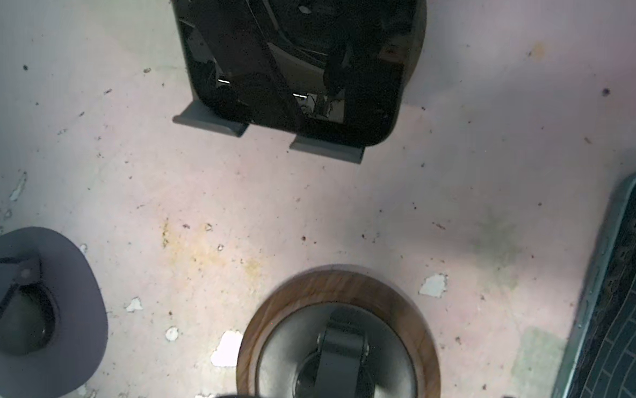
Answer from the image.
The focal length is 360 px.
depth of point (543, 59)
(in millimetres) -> 156 mm
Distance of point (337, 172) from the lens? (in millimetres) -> 169 mm
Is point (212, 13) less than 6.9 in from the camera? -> Yes
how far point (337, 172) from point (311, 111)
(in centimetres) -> 5.0 cm
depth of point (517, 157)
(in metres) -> 0.158 m
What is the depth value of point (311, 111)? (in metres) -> 0.122 m
